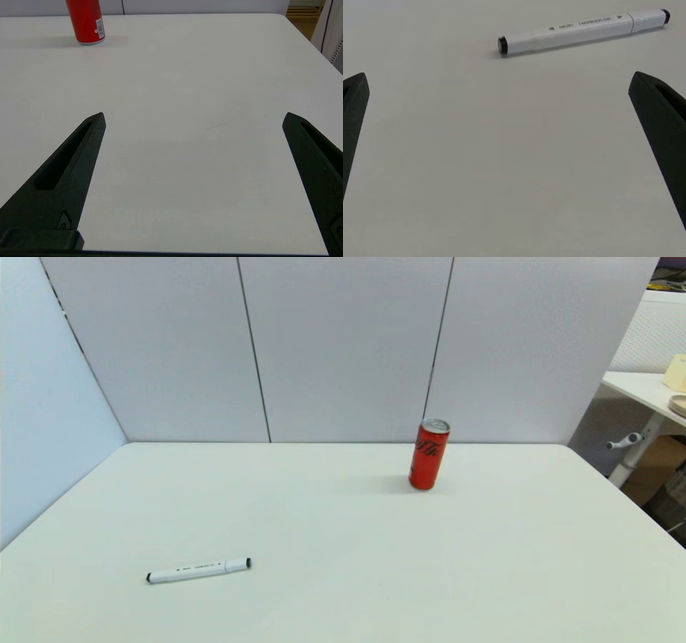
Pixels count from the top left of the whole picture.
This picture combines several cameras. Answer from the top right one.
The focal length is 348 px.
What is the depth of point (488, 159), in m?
0.217
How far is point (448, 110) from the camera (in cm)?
25.2
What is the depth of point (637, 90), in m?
0.114
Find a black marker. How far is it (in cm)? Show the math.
Location: (583, 30)
Edges: (498, 47), (670, 16)
Apparent size = √((670 − 498)² + (47 − 16)²) = 175 px
Actual size ≈ 15.6 cm
Depth = focal length × actual size ÷ apparent size = 348 × 15.6 ÷ 175 = 31.0 cm
